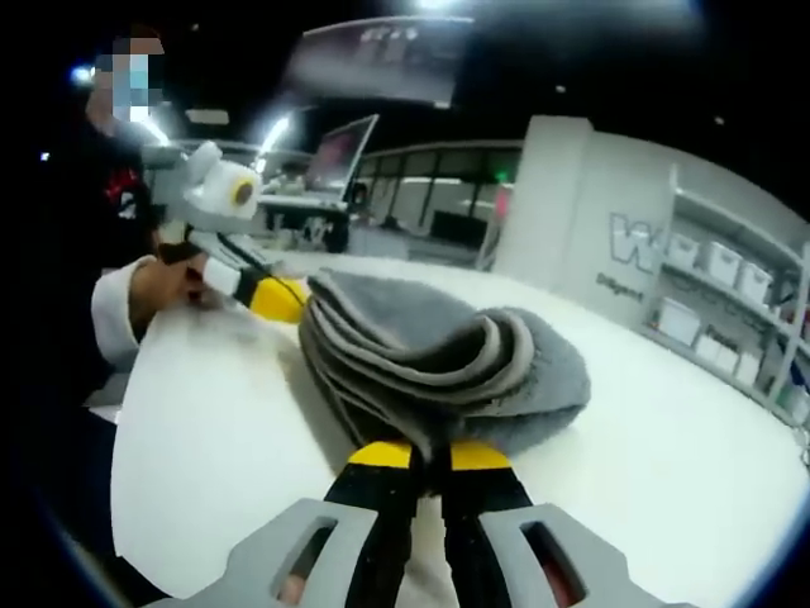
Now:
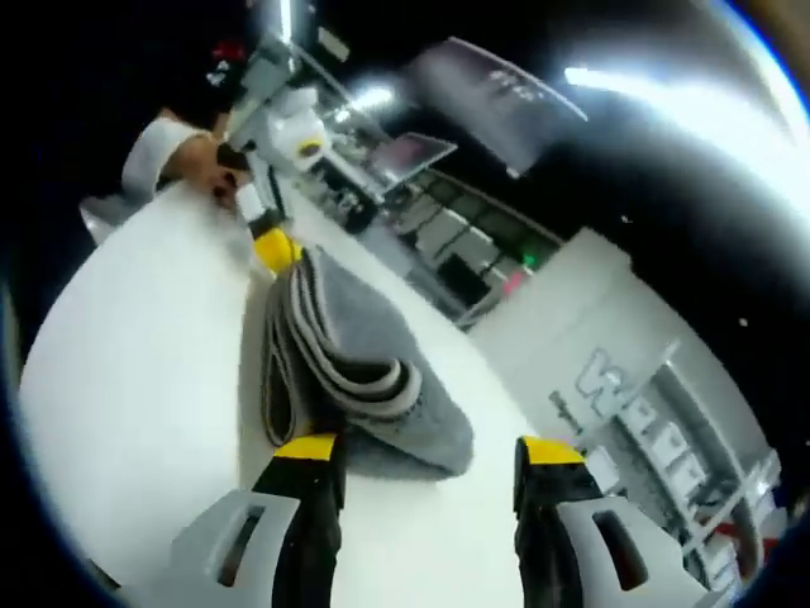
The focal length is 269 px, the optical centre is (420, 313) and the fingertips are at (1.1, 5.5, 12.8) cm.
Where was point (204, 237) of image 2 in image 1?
[207, 343]
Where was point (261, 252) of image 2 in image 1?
[263, 312]
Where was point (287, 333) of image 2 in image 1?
[345, 369]
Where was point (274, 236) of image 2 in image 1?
[264, 288]
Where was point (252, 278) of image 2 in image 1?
[276, 351]
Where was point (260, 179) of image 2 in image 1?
[215, 249]
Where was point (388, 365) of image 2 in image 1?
[481, 329]
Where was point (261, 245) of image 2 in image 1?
[258, 306]
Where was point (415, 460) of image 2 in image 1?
[545, 415]
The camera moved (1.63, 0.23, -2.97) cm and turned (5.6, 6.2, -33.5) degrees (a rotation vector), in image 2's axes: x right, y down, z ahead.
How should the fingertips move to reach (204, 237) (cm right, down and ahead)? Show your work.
Match in image 1: (207, 343)
Lens distortion: too large to triangulate
Depth by eye ≈ 18.7 cm
Right of the camera ≈ -20.7 cm
Down from the camera ≈ -7.3 cm
Offset = (right, down, depth) - fingertips = (-20.7, -7.3, 18.7) - (1.1, 5.5, 12.8) = (-21.8, -12.8, 5.9) cm
Between the fingers? no
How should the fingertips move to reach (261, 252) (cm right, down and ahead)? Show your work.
Match in image 1: (263, 312)
Lens distortion: too large to triangulate
Depth by eye ≈ 22.0 cm
Right of the camera ≈ -15.3 cm
Down from the camera ≈ -5.8 cm
Offset = (right, down, depth) - fingertips = (-15.3, -5.8, 22.0) - (1.1, 5.5, 12.8) = (-16.4, -11.3, 9.2) cm
Between the fingers? no
